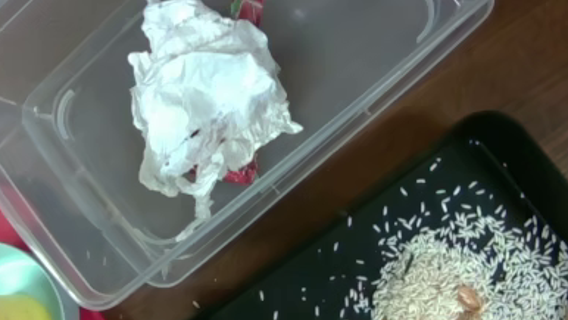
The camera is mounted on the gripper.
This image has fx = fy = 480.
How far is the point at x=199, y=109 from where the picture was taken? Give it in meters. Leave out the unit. 0.313
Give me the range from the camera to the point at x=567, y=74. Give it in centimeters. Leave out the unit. 35.2
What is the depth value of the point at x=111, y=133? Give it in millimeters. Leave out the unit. 361
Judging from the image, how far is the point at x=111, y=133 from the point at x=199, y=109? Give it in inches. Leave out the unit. 3.6
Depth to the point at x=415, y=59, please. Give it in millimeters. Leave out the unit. 267
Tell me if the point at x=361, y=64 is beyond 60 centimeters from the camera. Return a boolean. false
